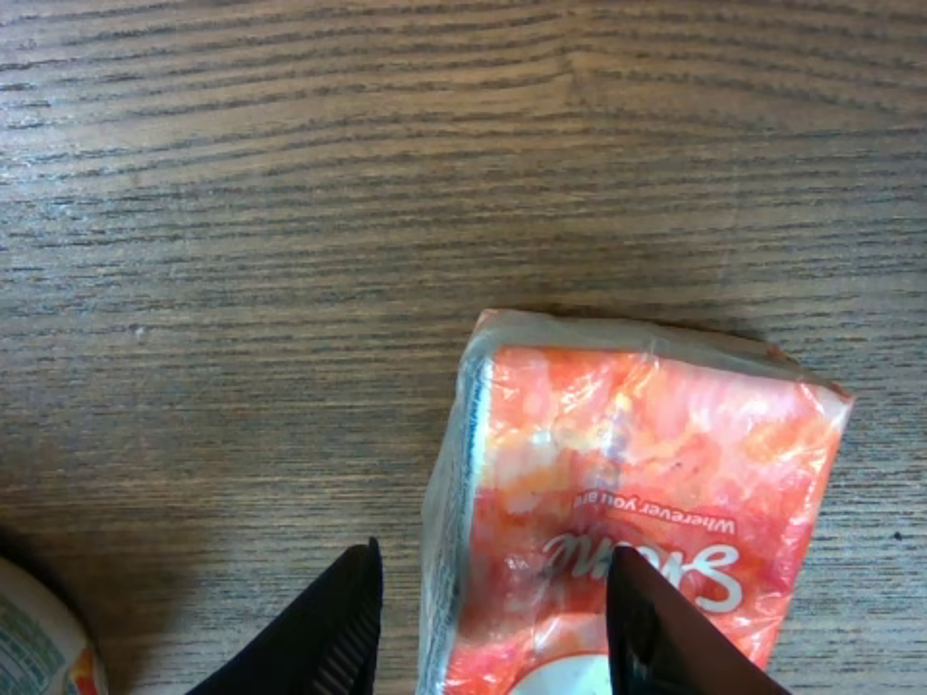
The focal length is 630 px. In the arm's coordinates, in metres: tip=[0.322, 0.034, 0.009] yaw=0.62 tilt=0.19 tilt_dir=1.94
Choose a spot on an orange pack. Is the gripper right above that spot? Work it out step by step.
Orange pack: at (657, 464)
Where the gripper would land: (492, 575)
Offset right in the image ≈ 0.023 m
Offset up in the image ≈ 0.020 m
Image right, in the arm's axes = (cos(yaw), sin(yaw)) = (cos(0.62), sin(0.62)) = (0.814, 0.581)
Image up, in the arm's axes = (-sin(yaw), cos(yaw)) = (-0.581, 0.814)
Move = offset right · image right + offset up · image up = 0.023 · (0.814, 0.581) + 0.020 · (-0.581, 0.814) = (0.007, 0.030) m
New position = tip + move = (0.322, 0.034) + (0.007, 0.030) = (0.329, 0.064) m
Distance to move = √(0.007² + 0.030²) = 0.031 m
Lined up (within 0.02 m)? 0.031 ≥ 0.02, so no
